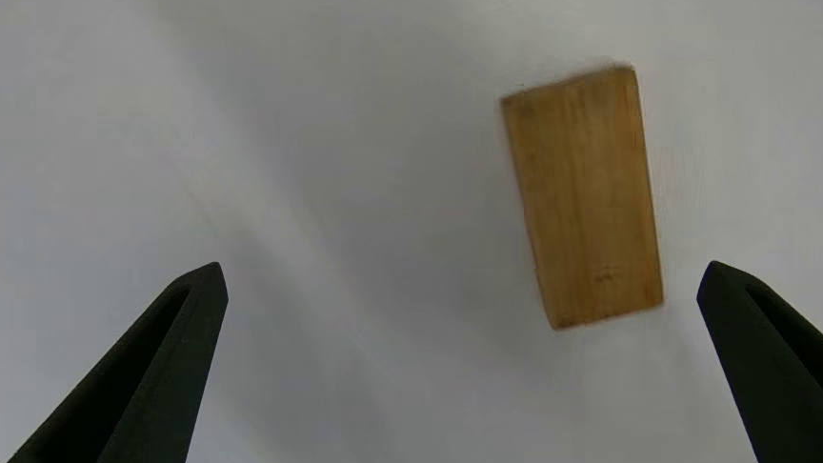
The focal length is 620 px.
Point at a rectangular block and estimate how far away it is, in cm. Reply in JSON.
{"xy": [573, 119], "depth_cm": 16.6}
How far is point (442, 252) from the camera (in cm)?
19.7
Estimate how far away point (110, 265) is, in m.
0.199
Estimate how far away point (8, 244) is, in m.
0.196
